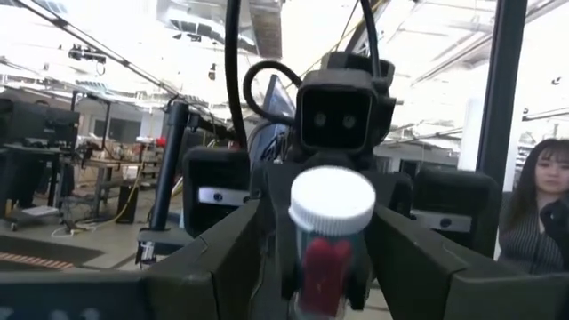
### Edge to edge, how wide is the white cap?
approx. 1.0 in

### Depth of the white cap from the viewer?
approx. 3.5 in

